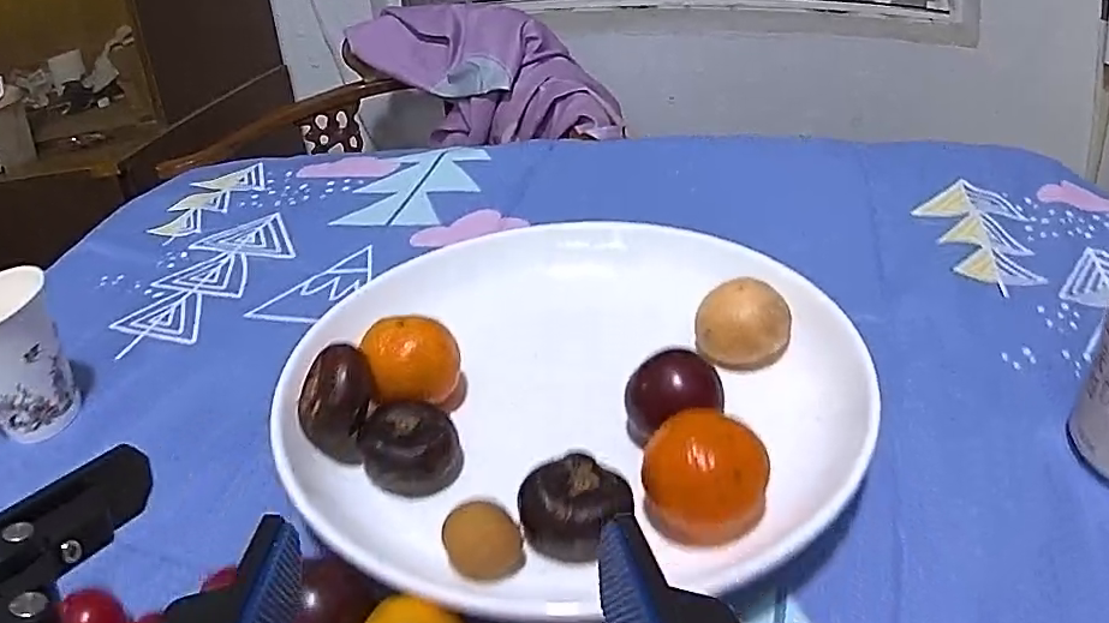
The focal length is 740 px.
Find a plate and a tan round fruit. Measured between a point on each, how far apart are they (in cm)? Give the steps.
Plate: at (552, 315), depth ≈ 38.5 cm
Tan round fruit: at (745, 321), depth ≈ 31.6 cm
Difference across the image ≈ 8.0 cm
Depth difference = 38.5 - 31.6 = 6.9 cm
Straight-line distance = √(difference across the image² + depth difference²) = √(8.0² + 6.9²) = 10.6 cm
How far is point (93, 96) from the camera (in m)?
1.410
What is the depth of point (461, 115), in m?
1.144
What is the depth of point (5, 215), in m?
1.192
